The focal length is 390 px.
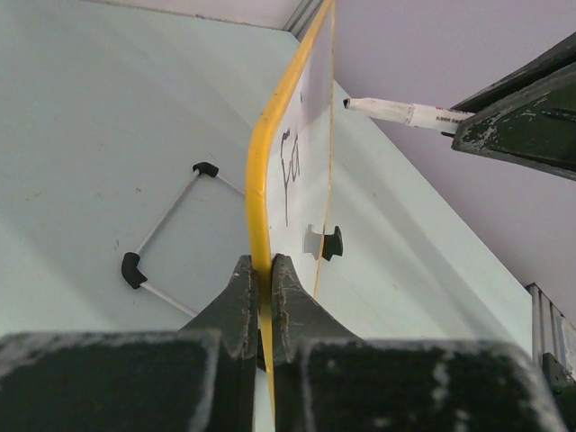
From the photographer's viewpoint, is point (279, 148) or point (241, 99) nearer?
point (279, 148)

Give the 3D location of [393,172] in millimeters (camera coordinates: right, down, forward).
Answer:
(186, -77, 691)

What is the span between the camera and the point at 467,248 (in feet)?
2.247

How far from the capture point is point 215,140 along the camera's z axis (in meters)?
0.422

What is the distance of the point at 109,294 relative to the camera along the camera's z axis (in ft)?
0.821

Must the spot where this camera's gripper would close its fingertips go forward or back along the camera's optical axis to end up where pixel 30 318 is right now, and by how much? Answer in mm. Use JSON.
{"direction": "forward", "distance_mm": 65}

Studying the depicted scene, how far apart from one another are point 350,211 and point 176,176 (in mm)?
245

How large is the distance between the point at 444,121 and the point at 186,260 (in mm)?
213

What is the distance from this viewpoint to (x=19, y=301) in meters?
0.216

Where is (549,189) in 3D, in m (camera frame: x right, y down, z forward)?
(0.471, -0.048, 0.712)

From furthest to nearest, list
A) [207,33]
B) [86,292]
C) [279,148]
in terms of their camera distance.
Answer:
[207,33], [86,292], [279,148]

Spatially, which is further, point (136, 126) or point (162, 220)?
point (136, 126)

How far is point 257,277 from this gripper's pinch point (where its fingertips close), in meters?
0.029

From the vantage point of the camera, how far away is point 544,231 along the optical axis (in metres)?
0.739

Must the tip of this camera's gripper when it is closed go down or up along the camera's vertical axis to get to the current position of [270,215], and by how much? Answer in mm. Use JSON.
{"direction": "up", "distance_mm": 19}

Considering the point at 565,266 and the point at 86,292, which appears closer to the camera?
the point at 86,292

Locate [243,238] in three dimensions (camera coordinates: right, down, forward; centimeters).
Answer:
(-4.2, 2.0, 35.8)

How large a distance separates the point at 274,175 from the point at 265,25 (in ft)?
2.321

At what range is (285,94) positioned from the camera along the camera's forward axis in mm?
134

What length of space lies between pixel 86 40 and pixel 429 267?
50.8cm

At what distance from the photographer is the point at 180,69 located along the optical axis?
46.6 centimetres

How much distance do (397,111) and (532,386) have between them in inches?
6.05

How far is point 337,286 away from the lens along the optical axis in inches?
15.78

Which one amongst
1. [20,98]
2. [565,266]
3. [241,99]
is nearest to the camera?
[20,98]

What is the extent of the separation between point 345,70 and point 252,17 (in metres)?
0.235

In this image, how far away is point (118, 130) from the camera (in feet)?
1.126

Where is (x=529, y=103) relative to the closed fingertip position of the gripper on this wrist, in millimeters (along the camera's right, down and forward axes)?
(107, -66, 13)
